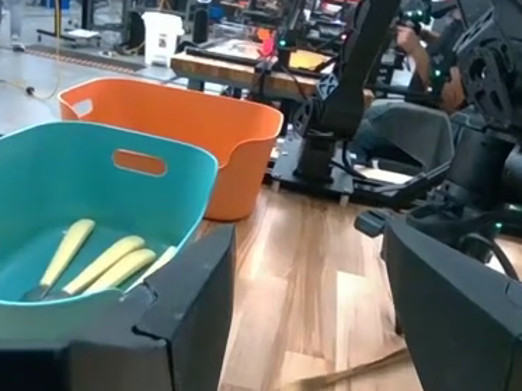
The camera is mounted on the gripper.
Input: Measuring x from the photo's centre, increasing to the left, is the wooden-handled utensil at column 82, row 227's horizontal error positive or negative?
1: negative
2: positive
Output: 2: positive
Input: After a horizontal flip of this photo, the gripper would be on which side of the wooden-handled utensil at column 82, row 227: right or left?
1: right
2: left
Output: 2: left
